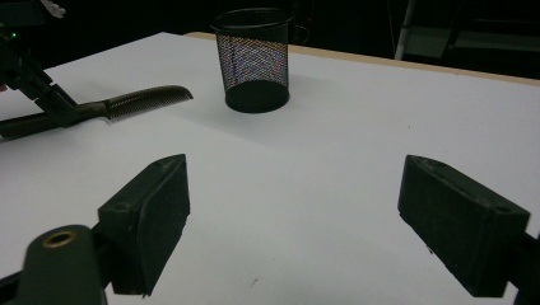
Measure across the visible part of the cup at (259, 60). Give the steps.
Physical span ≈ 7.5 cm
Opposite edges: (219, 60), (287, 60)
Apparent span = 287 - 219 = 68 px
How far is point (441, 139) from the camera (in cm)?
27.2
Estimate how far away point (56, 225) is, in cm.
21.1
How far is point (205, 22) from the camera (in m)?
1.471
